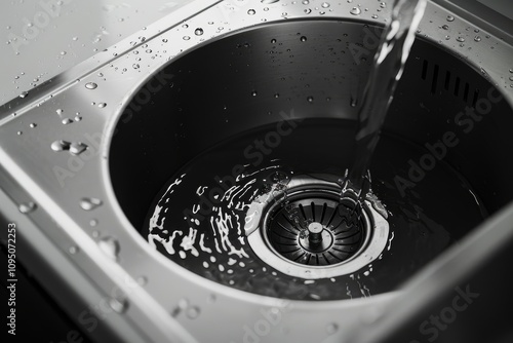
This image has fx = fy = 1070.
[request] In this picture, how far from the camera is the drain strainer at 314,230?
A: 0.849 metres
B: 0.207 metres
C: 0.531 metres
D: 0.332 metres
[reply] A: 0.849 metres
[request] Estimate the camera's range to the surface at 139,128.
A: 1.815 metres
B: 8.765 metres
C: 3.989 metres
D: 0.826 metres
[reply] D: 0.826 metres
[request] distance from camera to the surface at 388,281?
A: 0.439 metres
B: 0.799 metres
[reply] B: 0.799 metres
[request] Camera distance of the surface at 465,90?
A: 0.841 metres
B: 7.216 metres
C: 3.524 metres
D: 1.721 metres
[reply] A: 0.841 metres
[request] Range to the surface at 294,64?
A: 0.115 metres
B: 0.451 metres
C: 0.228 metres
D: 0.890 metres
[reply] D: 0.890 metres
